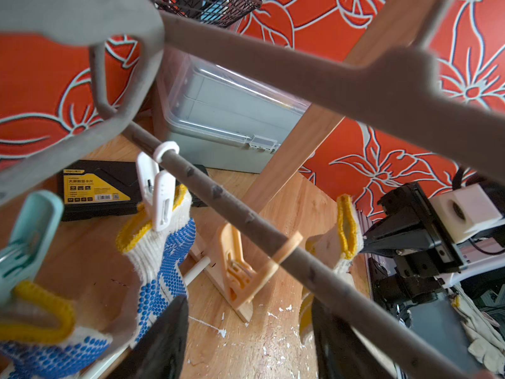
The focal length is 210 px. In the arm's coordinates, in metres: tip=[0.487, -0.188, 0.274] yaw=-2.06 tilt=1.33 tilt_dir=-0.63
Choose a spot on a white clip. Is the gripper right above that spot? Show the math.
White clip: at (153, 201)
Spot straight below the gripper: (248, 303)
Gap right in the image ≈ -0.054 m
Gap up in the image ≈ 0.072 m
Image right, in the arm's axes = (cos(yaw), sin(yaw)) = (cos(-2.06), sin(-2.06)) = (-0.470, -0.883)
Image up, in the arm's axes = (-sin(yaw), cos(yaw)) = (0.883, -0.470)
Move = gap right * image right + gap up * image up = -0.054 * (-0.470, -0.883) + 0.072 * (0.883, -0.470) = (0.089, 0.014) m
Target = tip + move = (0.487, -0.188) + (0.089, 0.014) = (0.576, -0.174) m
Length of the move = sqrt(0.089^2 + 0.014^2) = 0.090 m
Lined up (within 0.02 m)? 0.090 >= 0.02, so no
